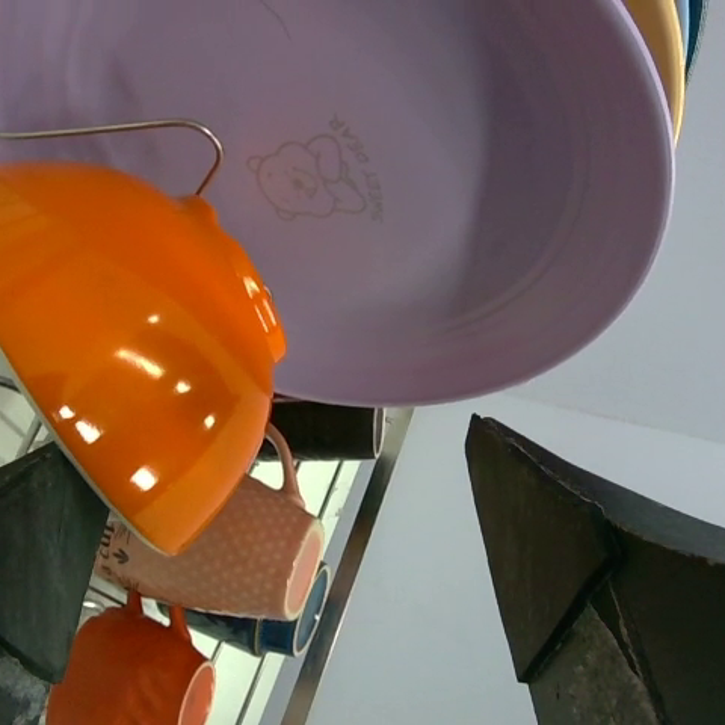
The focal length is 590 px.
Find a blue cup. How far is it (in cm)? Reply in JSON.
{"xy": [259, 638], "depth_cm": 29.9}
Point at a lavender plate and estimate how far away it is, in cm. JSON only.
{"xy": [443, 185], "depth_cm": 17.5}
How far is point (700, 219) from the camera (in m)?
0.565
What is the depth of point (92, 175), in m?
0.141
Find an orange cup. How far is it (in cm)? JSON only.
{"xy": [135, 671], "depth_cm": 25.1}
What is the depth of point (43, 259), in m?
0.117
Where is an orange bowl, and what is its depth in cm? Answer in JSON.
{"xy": [127, 313], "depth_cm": 12.2}
